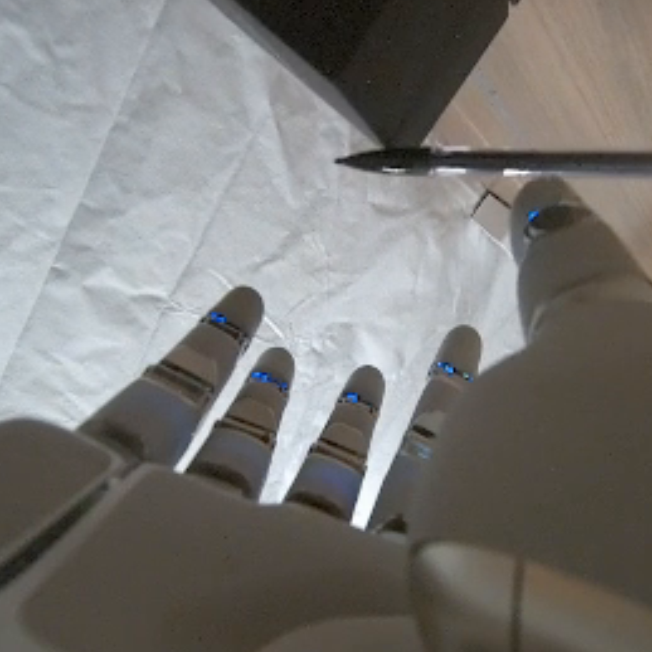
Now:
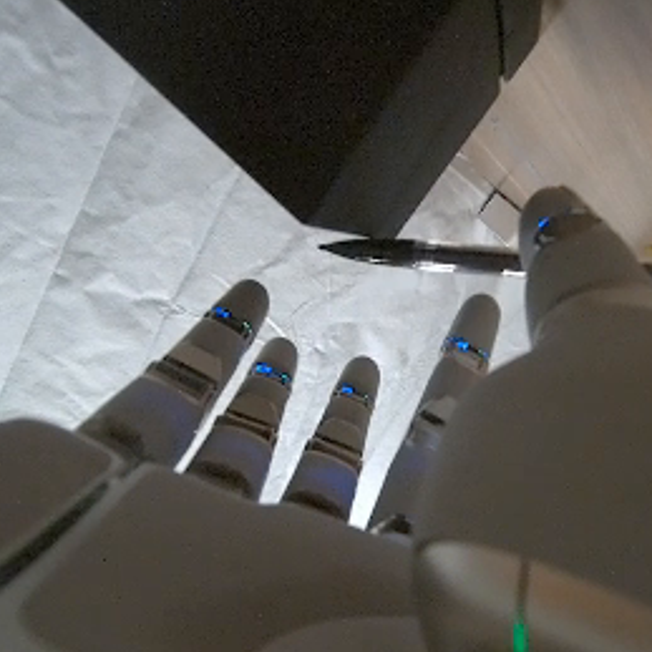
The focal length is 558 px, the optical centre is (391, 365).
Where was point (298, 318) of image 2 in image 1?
[295, 316]
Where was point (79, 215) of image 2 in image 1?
[77, 207]
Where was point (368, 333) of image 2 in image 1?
[365, 334]
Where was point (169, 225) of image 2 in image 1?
[168, 219]
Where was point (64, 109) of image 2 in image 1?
[64, 99]
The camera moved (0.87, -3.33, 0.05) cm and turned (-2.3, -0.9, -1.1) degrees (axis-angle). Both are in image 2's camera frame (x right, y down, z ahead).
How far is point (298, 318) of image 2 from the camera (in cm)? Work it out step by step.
Match in image 1: (295, 316)
Lens distortion: small
Corrected for the turn = (295, 316) rotated by (2.3, 0.9, 1.1) degrees = (305, 292)
Shift in y = 292 - 318 = -26 px
Pixels from centre = 292 - 365 = -73 px
Depth = (focal length · move down - pixels from centre · move ahead) / shift = (558 · (-3.33) - (-73) · 0.05) / (-26) = (-1858.14 - (-3.65)) / (-26) = -1854.49 / (-26) = 71.3 cm
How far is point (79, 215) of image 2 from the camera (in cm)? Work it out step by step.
Match in image 1: (77, 207)
Lens distortion: small, but non-square pixels can throw off triangulation
Estimated depth ≈ 51.5 cm
